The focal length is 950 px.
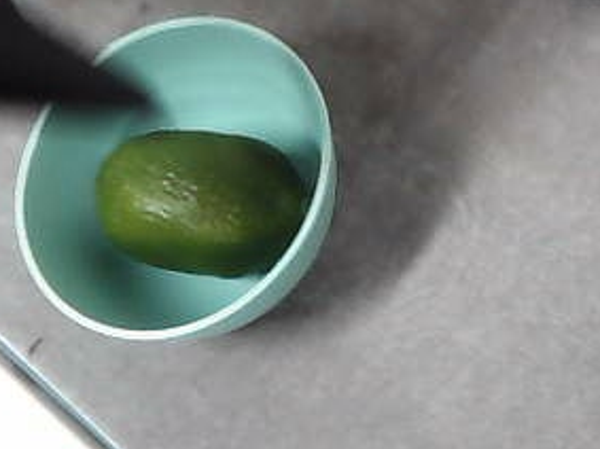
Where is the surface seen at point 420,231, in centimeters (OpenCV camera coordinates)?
(4.4, 0.3, 35.3)

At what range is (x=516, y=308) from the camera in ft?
1.088

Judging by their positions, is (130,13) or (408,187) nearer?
(408,187)

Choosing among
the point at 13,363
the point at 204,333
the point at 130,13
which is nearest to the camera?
the point at 204,333

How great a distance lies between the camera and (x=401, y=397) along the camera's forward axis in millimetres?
334

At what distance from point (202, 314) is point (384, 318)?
68 mm

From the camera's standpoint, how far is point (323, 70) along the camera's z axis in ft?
1.277

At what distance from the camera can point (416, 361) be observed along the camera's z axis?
0.336 meters

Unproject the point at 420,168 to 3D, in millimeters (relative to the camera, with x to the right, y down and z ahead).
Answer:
(44, -21, 361)

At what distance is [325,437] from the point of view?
337 millimetres

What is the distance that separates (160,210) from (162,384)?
0.074 metres

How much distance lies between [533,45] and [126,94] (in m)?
0.176

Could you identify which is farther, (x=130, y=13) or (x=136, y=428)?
(x=130, y=13)

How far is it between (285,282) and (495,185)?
8.8 cm

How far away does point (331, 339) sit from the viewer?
0.349 metres

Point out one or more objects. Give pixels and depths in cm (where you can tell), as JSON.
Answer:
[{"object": "bowl", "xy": [75, 293]}, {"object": "avocado", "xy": [202, 202], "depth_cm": 32.9}]

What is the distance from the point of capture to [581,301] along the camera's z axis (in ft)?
1.068

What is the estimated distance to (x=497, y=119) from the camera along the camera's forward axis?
0.357 meters
